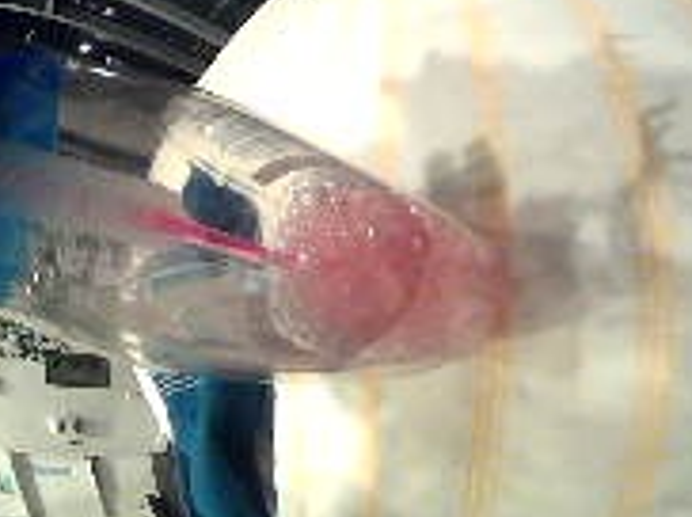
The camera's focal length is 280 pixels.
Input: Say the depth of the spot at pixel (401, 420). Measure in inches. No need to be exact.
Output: It's roughly 5 inches from the lens.
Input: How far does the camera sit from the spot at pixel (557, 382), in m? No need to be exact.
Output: Roughly 0.09 metres from the viewpoint.
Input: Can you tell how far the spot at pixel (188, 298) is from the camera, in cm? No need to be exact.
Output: It's roughly 3 centimetres from the lens.
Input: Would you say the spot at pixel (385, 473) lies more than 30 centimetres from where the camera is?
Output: no
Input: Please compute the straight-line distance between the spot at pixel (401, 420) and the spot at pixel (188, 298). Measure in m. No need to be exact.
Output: roughly 0.14 metres
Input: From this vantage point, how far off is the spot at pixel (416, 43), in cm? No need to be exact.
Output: The spot at pixel (416, 43) sits about 18 centimetres away.
